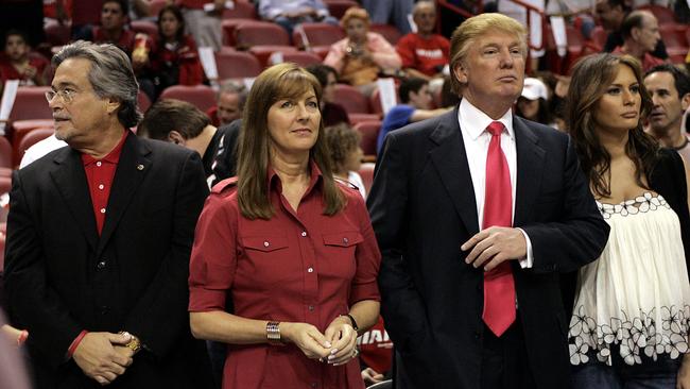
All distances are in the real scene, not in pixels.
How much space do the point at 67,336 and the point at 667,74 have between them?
104 inches

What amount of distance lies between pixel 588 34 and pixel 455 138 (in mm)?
9445

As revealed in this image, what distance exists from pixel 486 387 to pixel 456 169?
60cm

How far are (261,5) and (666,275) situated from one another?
28.6ft

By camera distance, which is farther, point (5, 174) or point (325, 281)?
point (5, 174)

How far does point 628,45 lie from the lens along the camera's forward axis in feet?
27.4

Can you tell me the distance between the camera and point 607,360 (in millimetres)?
3266

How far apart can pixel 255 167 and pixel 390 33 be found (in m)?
8.74

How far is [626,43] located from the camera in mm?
8391

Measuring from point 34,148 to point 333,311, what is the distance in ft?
4.90

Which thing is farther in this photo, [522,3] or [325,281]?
[522,3]

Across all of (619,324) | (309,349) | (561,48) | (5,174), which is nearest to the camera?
(309,349)

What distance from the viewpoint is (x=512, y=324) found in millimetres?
3045

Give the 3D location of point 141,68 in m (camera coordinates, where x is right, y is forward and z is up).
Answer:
(-1.54, 8.45, 0.95)

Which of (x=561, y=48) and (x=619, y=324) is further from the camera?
(x=561, y=48)

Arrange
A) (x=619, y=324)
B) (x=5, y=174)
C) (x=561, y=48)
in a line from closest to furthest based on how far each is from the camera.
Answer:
(x=619, y=324) → (x=5, y=174) → (x=561, y=48)

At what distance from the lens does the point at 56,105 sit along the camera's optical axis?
304 centimetres

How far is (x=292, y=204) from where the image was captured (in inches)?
116

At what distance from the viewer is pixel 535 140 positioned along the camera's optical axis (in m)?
3.17

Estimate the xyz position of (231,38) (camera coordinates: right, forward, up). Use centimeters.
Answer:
(-110, 1082, 151)

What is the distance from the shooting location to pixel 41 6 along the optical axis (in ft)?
29.8

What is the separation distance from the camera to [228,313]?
3.00 metres

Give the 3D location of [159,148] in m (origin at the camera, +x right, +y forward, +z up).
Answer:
(-0.53, 3.17, 0.13)
